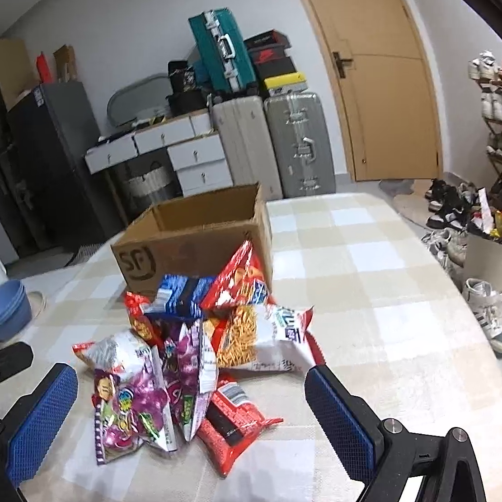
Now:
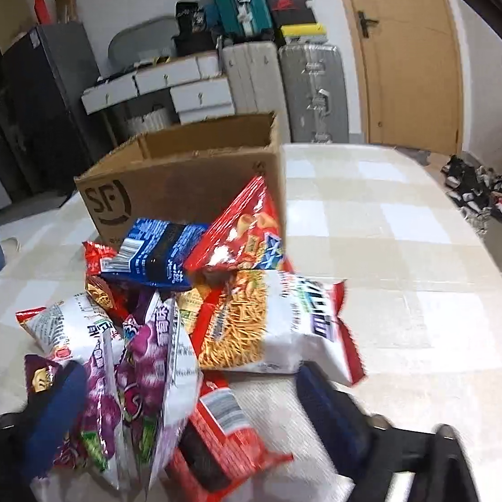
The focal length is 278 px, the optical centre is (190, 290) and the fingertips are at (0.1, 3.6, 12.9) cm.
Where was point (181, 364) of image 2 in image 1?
[207, 357]
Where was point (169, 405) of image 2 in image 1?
[202, 382]
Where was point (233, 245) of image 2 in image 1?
[232, 290]
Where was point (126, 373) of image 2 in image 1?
[167, 377]
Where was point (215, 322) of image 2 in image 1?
[224, 339]
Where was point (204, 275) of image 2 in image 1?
[214, 312]
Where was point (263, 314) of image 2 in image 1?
[254, 331]
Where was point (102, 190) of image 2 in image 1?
[133, 254]
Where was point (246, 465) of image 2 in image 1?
[251, 423]
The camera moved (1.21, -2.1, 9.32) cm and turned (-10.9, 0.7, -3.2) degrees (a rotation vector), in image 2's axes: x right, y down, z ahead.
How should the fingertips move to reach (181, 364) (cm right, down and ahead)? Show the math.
Same point in image 1: (207, 357)
Lens distortion: small
Without the rotation = (207, 357) rotated by (10.9, -0.7, 3.2) degrees = (201, 304)
Shift in y = 304 − 364 = -60 px
Pixels from centre = 304 − 290 = 14 px
Depth = (focal length × move down − pixels from centre × move ahead) ÷ shift = (278 × (-2.1) − 14 × 9.32) ÷ (-60) = (-583.8 − 130.48) ÷ (-60) = -714.28 ÷ (-60) = 11.9 cm
Right of the camera = (x − centre x) × depth ÷ focal length = (181 − 190) × 11.9 ÷ 278 = -0.4 cm
Down from the camera = (y − centre y) × depth ÷ focal length = (364 − 290) × 11.9 ÷ 278 = 3.2 cm
From the fingertips = (right, down, depth) − fingertips = (-0.4, 3.2, 11.9) − (0.1, 3.6, 12.9) = (-0.5, -0.4, -1.0) cm
Would the fingertips close on that exact spot? yes
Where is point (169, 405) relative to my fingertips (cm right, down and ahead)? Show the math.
Same point in image 1: (202, 382)
Lens distortion: small
Without the rotation = (202, 382) rotated by (10.9, -0.7, 3.2) degrees = (195, 327)
Shift in y = 327 − 405 = -78 px
Pixels from centre = 327 − 290 = 37 px
Depth = (focal length × move down − pixels from centre × move ahead) ÷ shift = (278 × (-2.1) − 37 × 9.32) ÷ (-78) = (-583.8 − 344.84) ÷ (-78) = -928.64 ÷ (-78) = 11.9 cm
Right of the camera ≈ -1.0 cm
Down from the camera ≈ 5.2 cm
From the fingertips = (right, down, depth) − fingertips = (-1.0, 5.2, 11.9) − (0.1, 3.6, 12.9) = (-1.1, 1.6, -1.0) cm
Would the fingertips close on that exact spot? maybe
